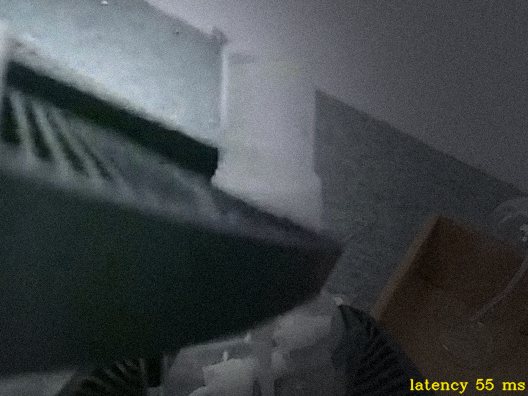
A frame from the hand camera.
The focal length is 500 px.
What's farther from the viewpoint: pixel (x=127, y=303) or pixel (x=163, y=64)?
Pixel (x=163, y=64)
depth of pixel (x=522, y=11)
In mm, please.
364 millimetres
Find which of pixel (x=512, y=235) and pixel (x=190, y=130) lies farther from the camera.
Pixel (x=190, y=130)
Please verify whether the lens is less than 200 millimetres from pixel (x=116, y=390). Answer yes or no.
Yes
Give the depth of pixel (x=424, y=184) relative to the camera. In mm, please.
395 millimetres
